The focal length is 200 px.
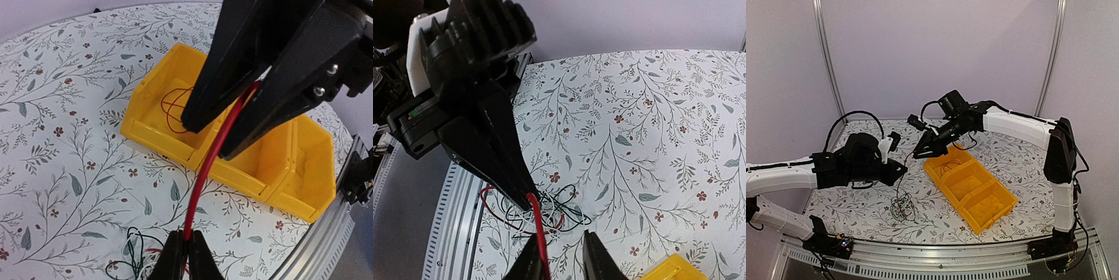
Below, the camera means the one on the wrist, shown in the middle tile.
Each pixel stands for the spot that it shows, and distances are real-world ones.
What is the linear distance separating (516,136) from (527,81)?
0.42m

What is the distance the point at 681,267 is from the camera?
171mm

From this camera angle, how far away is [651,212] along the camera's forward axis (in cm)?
26.4

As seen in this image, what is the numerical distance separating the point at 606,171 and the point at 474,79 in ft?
0.85

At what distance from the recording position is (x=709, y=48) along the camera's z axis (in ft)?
1.50

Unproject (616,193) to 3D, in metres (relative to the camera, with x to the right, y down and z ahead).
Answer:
(0.088, 0.086, 0.296)

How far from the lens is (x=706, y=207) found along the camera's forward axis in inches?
9.30

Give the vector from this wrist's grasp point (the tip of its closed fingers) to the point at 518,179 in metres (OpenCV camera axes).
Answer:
(-0.029, -0.025, 0.035)

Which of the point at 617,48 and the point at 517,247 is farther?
the point at 617,48

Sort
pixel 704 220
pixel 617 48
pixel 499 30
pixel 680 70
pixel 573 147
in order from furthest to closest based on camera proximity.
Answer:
pixel 617 48 > pixel 680 70 > pixel 573 147 > pixel 704 220 > pixel 499 30

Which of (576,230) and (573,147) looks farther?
(573,147)

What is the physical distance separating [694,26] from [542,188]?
23.31 inches

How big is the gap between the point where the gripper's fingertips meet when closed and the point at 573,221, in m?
0.21

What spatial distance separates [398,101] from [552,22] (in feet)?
10.62

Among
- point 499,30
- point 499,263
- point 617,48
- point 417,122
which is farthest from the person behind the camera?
point 617,48

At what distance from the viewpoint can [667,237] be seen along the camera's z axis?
9.27 inches

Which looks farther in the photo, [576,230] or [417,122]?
[576,230]

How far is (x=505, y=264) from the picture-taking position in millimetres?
273

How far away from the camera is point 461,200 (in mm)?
363

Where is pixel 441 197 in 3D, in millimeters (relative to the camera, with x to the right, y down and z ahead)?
(-270, 132, 381)

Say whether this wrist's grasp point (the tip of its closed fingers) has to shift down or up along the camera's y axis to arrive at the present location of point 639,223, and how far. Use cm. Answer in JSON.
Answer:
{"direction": "down", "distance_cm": 7.3}

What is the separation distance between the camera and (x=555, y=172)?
13.63 inches

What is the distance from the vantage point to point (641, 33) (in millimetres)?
486

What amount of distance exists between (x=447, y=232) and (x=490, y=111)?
34.9cm

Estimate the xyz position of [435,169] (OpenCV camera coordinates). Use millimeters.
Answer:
(-317, 78, 432)

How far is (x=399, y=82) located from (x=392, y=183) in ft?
10.28

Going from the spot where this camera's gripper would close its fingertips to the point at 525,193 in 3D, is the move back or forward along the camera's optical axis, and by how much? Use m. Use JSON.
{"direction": "forward", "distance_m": 0.038}
